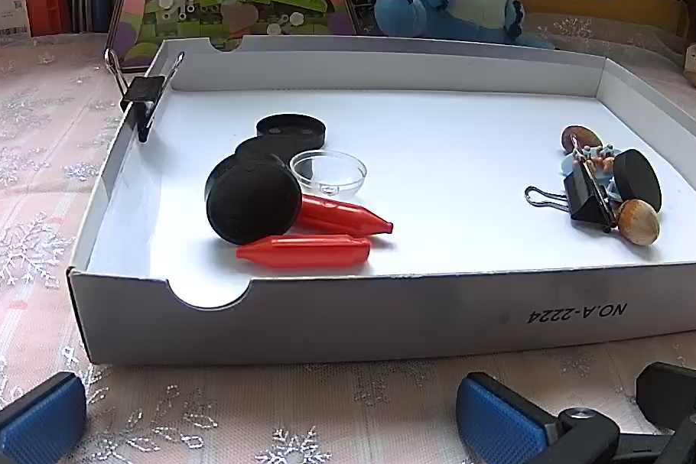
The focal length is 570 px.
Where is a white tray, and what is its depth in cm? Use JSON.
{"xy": [450, 125], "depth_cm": 29.5}
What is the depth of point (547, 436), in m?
0.093
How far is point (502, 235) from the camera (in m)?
0.214
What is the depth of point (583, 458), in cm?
7.4
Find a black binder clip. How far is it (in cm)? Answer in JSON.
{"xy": [140, 94], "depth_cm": 24.2}
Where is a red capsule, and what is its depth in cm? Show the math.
Pixel: (284, 249)
Endpoints: (236, 251), (369, 251)
Size in pixels = 369 - 236 = 133 px
Actual size ≈ 4.6 cm
Distance = focal length × actual size / size in pixels = 570 × 4.6 / 133 = 19.7 cm
